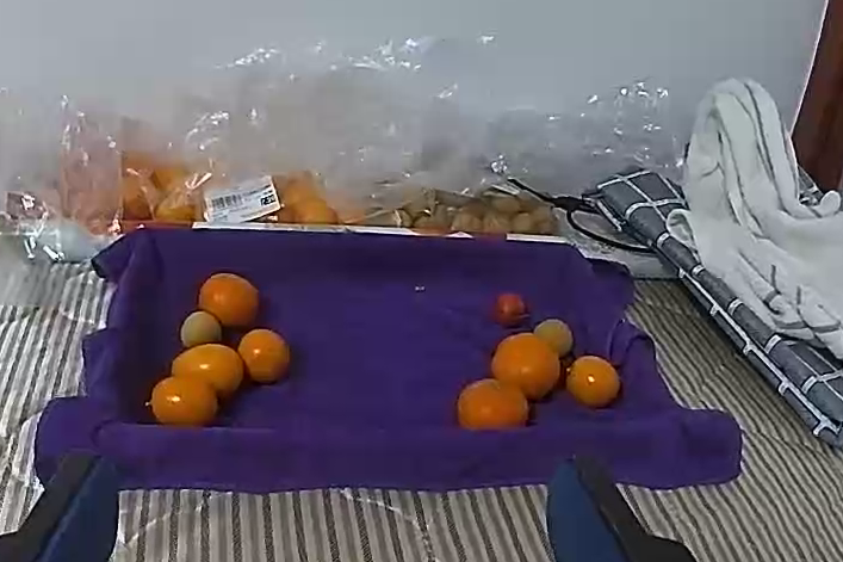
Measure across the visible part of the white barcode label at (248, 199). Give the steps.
Physical span ≈ 5.9 cm
Opposite edges: (204, 210), (276, 193)
Span in pixels = √((276 − 204)² + (210 − 193)²) = 74 px
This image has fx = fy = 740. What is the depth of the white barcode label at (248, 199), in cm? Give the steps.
Distance = focal length × physical span ÷ span in pixels = 740 × 5.9 ÷ 74 = 59.0 cm
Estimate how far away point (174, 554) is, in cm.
33.3
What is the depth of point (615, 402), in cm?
43.7
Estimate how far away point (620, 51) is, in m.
0.650
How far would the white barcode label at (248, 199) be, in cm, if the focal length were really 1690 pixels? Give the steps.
Distance = focal length × physical span ÷ span in pixels = 1690 × 5.9 ÷ 74 = 134.7 cm
